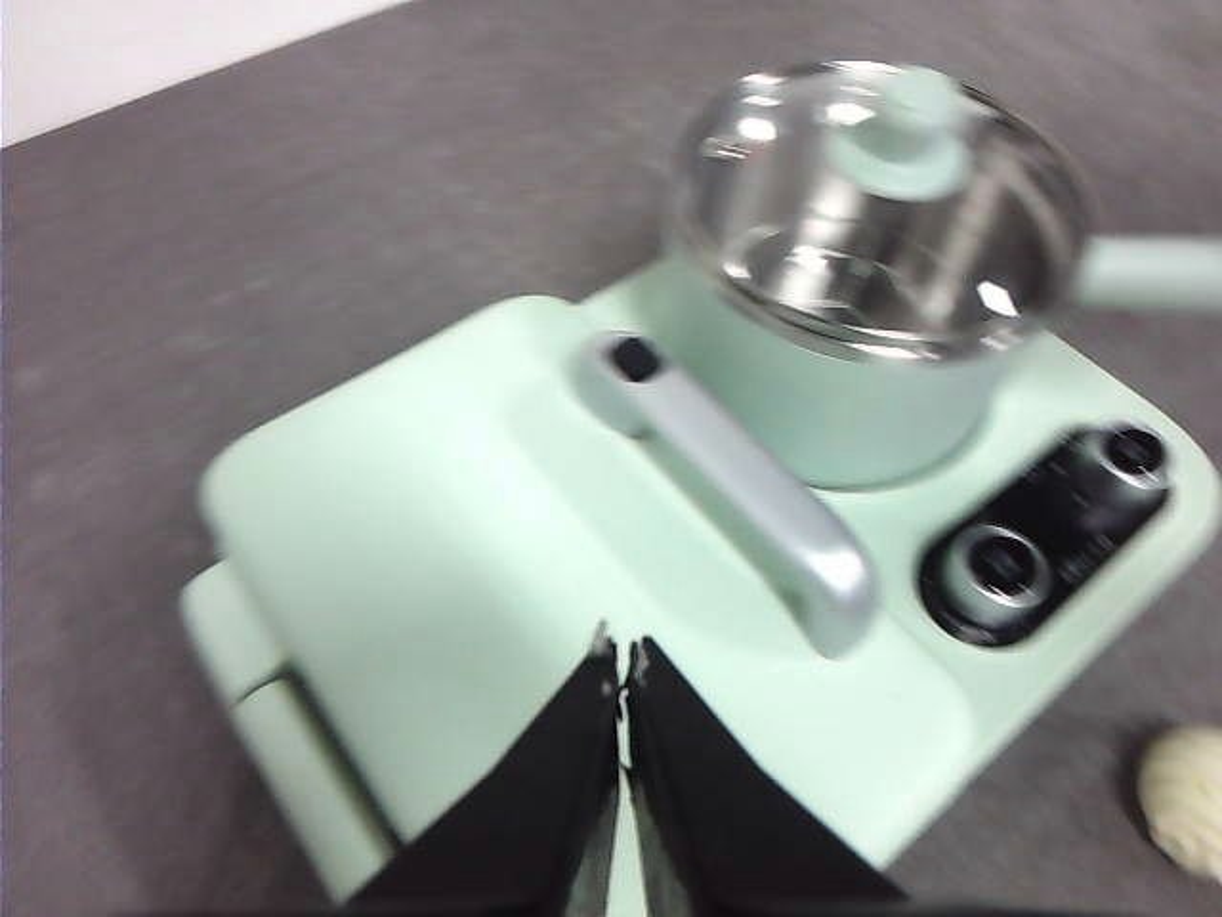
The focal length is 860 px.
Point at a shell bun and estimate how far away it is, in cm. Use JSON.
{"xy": [1188, 791], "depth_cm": 32.4}
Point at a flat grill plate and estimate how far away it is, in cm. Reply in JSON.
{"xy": [480, 554], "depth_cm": 30.5}
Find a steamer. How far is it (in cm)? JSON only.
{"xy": [860, 409], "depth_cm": 31.7}
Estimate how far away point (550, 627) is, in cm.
29.1
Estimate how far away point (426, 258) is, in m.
0.510
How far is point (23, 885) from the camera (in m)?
0.321
